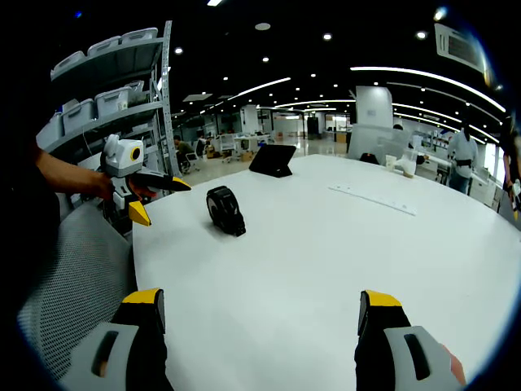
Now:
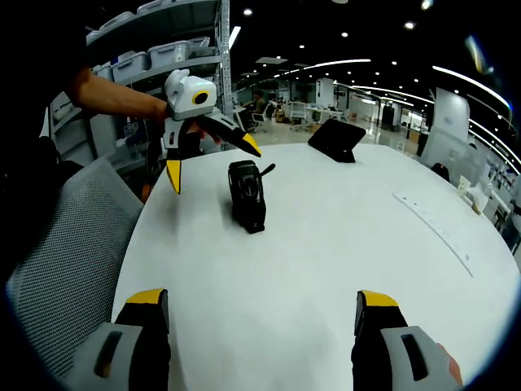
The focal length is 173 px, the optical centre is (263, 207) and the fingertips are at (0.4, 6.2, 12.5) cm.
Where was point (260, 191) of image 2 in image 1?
[236, 205]
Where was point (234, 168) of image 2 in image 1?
[212, 193]
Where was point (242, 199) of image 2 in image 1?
[226, 213]
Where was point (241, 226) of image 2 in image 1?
[227, 234]
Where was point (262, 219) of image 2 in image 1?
[243, 224]
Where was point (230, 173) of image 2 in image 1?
[210, 198]
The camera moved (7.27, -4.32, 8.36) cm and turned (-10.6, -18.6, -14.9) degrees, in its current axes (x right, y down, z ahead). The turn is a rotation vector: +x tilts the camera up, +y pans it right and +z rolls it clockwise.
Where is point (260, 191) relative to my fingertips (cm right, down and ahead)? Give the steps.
In image 1: (236, 205)
Lens distortion: small
With the camera's turn undone = (236, 205) rotated by (10.6, 18.6, 14.9) degrees = (298, 173)
Shift in x = 298 - 260 = 38 px
Pixels from centre = 298 - 263 = 35 px
Depth = (focal length · move right - pixels from centre · move ahead) / shift = (173 · 7.27 - 35 · 8.36) / 38 = (1257.71 - 292.6) / 38 = 965.11 / 38 = 25.4 cm
Right of the camera = (x - centre x) · depth / focal length = (260 - 263) · 25.4 / 173 = -0.4 cm
Down from the camera = (y - centre y) · depth / focal length = (191 - 207) · 25.4 / 173 = -2.3 cm
From the fingertips = (right, down, depth) - fingertips = (-0.4, -2.3, 25.4) - (0.4, 6.2, 12.5) = (-0.8, -8.5, 12.9) cm
Would the fingertips close on that exact spot? no
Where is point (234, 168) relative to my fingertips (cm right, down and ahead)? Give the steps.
In image 1: (212, 193)
Lens distortion: small
With the camera's turn undone = (212, 193) rotated by (10.6, 18.6, 14.9) degrees = (278, 156)
Shift in x = 278 - 234 = 44 px
Pixels from centre = 278 - 263 = 15 px
Depth = (focal length · move right - pixels from centre · move ahead) / shift = (173 · 7.27 - 15 · 8.36) / 44 = (1257.71 - 125.4) / 44 = 1132.31 / 44 = 25.7 cm
Right of the camera ≈ -4.4 cm
Down from the camera ≈ -6.0 cm
From the fingertips = (right, down, depth) - fingertips = (-4.4, -6.0, 25.7) - (0.4, 6.2, 12.5) = (-4.8, -12.2, 13.2) cm
Would the fingertips close on that exact spot? no
